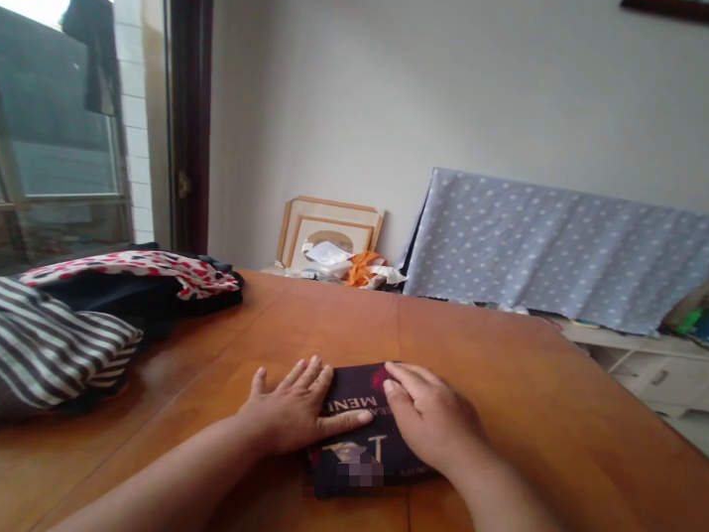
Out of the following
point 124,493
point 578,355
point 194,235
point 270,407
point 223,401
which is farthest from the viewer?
point 194,235

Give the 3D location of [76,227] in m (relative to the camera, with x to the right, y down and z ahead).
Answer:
(-1.358, -0.243, 1.663)

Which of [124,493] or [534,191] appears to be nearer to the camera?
[124,493]

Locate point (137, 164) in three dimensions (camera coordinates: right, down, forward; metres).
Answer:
(-0.881, -0.547, 1.386)

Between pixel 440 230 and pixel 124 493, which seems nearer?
pixel 124 493

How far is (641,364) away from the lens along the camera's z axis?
4.900 feet

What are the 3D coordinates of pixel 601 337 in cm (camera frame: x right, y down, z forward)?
(119.1, 45.7, 142.7)

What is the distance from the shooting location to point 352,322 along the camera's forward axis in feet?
2.238

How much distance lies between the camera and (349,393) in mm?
407

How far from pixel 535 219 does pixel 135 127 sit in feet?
5.450

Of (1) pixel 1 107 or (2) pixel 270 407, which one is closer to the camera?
(2) pixel 270 407

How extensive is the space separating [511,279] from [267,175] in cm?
133.2

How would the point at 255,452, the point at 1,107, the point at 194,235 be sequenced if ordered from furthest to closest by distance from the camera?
the point at 1,107 → the point at 194,235 → the point at 255,452

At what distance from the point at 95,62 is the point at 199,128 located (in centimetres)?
122.0

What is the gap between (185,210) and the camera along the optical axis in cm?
139.7

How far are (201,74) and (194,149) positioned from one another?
0.331 m

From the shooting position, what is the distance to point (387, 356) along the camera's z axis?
562mm

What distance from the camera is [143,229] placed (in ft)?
4.988

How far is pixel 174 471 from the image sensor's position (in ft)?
0.803

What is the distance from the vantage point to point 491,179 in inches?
49.60

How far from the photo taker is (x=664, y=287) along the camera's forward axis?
4.617 feet

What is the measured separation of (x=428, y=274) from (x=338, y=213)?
60.5 cm

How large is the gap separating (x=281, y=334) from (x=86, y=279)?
1.061 feet
